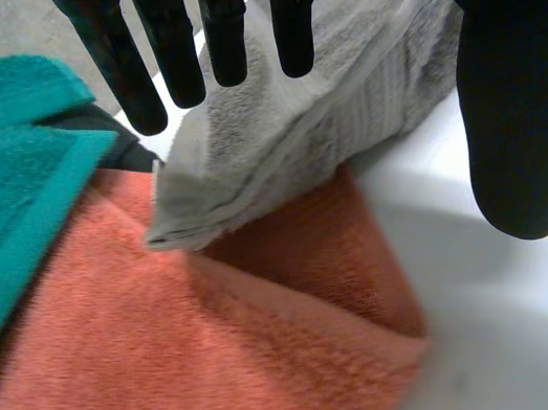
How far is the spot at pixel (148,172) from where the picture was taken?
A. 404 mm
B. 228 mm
B.
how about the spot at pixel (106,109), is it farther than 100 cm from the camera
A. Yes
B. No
B.
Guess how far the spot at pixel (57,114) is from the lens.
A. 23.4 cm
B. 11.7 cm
A.
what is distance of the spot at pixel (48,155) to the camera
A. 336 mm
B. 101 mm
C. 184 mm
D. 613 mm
C.
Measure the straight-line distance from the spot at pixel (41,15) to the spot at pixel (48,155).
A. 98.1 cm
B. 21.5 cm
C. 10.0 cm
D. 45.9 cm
D.
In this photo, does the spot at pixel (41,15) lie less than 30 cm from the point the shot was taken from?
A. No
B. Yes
A.
